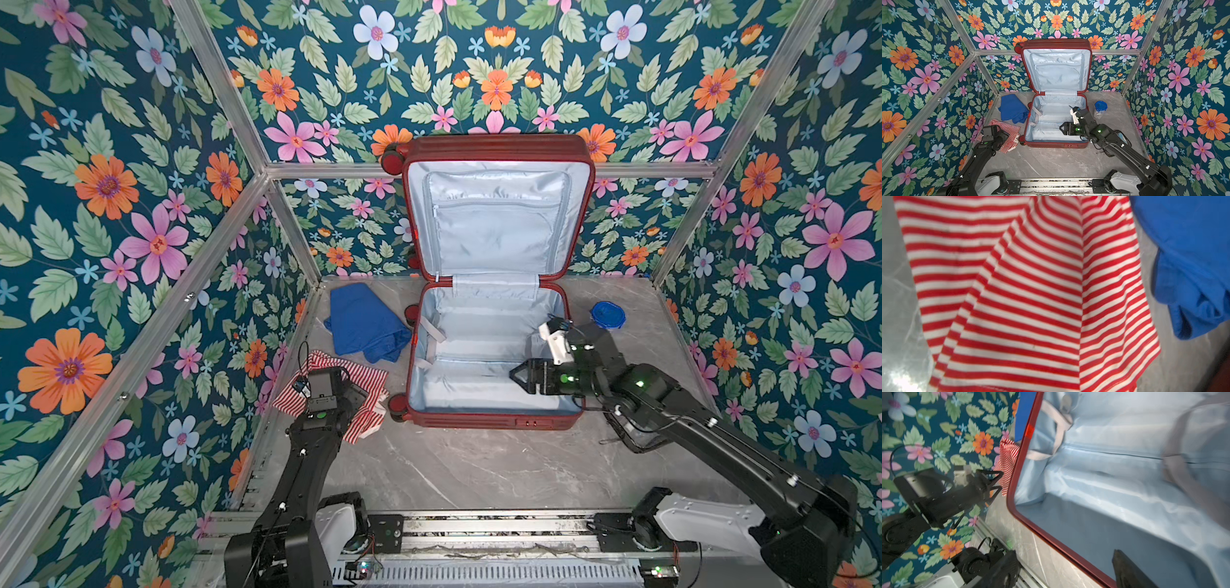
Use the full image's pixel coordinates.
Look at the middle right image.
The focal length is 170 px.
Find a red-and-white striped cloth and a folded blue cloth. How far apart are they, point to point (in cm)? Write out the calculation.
Red-and-white striped cloth: pixel (1029, 287), depth: about 13.8 cm
Folded blue cloth: pixel (1193, 233), depth: about 21.5 cm
Difference in the image plane: about 19.8 cm
Depth difference = 21.5 - 13.8 = 7.7 cm
Distance = sqrt(difference in the image plane^2 + depth difference^2) = sqrt(19.8^2 + 7.7^2) = 21.2 cm
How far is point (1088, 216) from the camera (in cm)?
15.8
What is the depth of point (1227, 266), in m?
0.225
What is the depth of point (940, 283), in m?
0.118
